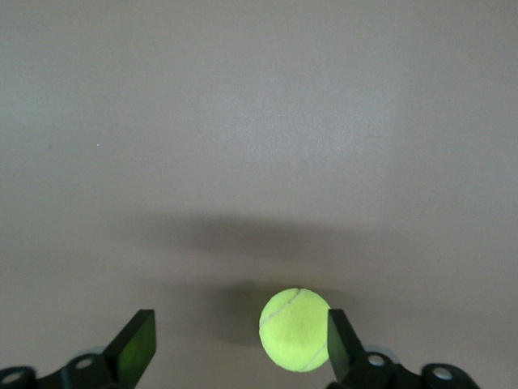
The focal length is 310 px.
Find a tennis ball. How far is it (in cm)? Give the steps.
Pixel: (294, 316)
Opposite edges: (293, 370), (294, 288)
Span in the image = sqrt((294 - 293)^2 + (370 - 288)^2) = 82 px
Real span ≈ 6.5 cm
Distance from the camera = focal length * real span / span in the image = 310 * 6.5 / 82 = 24.6 cm
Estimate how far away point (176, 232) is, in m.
0.291
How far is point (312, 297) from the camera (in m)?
0.263
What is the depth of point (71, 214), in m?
0.293
